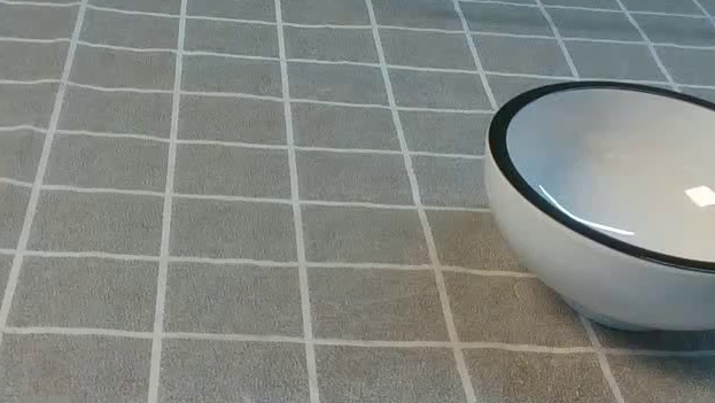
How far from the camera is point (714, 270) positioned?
0.984 ft

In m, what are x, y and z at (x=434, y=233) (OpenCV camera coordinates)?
(0.029, 0.012, 0.389)

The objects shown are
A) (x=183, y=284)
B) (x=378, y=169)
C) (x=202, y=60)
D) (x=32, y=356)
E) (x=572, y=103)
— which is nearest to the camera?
(x=32, y=356)

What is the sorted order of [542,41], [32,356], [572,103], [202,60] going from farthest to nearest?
[542,41], [202,60], [572,103], [32,356]

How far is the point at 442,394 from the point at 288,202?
0.355 ft

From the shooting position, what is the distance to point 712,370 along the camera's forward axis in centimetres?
34.6

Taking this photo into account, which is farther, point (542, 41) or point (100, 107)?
point (542, 41)

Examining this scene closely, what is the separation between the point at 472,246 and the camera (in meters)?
0.385

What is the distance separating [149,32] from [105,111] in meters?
0.077

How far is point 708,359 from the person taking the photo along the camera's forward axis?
1.148 feet

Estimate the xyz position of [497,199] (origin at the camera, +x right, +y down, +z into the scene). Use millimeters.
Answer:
(45, -1, 334)

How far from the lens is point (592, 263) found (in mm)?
309

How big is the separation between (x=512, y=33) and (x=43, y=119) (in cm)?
24.9

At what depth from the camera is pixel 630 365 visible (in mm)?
342

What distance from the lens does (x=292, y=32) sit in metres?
0.511

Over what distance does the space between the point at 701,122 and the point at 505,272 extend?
90 mm

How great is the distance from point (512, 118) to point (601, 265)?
73mm

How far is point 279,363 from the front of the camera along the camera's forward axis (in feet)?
1.047

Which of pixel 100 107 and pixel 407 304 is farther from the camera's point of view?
pixel 100 107

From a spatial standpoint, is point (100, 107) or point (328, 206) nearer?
point (328, 206)

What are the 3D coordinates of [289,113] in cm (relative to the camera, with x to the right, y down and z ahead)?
(-2.9, -3.8, 44.8)

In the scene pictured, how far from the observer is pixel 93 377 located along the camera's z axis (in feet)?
0.996

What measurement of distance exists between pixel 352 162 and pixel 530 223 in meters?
0.119
